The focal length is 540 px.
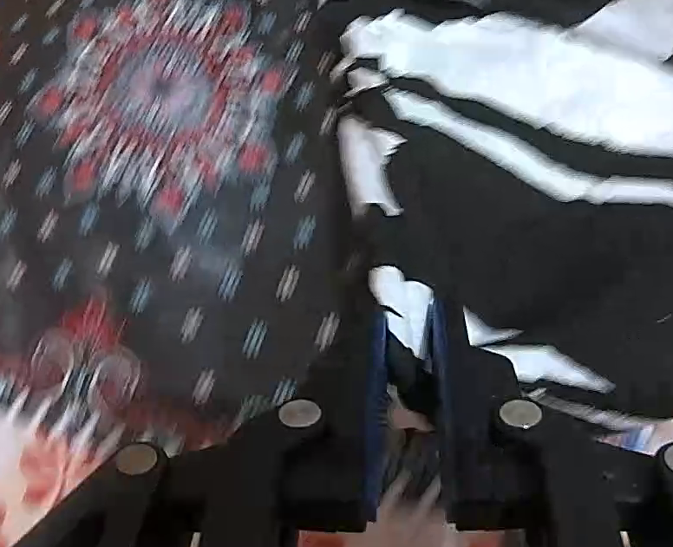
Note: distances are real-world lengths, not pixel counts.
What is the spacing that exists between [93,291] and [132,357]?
0.088ft

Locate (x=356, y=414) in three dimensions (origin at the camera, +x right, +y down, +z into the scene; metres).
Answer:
(0.003, 0.022, 0.082)

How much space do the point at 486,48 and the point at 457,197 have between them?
6.3 centimetres

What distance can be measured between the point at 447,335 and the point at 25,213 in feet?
0.525

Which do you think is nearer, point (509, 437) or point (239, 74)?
point (509, 437)

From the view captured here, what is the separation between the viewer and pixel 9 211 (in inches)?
6.84

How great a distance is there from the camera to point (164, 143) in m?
0.188

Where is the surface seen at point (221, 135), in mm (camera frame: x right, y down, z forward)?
(-44, -51, 194)

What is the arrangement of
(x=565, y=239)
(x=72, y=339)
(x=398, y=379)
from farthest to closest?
1. (x=72, y=339)
2. (x=565, y=239)
3. (x=398, y=379)

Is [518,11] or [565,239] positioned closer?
[565,239]

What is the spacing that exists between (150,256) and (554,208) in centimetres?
13.2

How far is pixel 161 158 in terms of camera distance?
187 mm

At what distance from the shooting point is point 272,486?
0.226 feet

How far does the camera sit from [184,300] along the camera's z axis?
176 mm

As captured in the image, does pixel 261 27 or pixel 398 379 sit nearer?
pixel 398 379

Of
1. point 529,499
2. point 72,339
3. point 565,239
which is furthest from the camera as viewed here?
point 72,339

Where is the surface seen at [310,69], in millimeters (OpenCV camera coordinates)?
(-12, -82, 206)

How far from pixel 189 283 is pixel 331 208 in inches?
2.26

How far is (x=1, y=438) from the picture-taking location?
0.503 ft

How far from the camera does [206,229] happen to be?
0.603 ft

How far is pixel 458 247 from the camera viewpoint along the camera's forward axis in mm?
137

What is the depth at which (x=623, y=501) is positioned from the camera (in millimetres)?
63
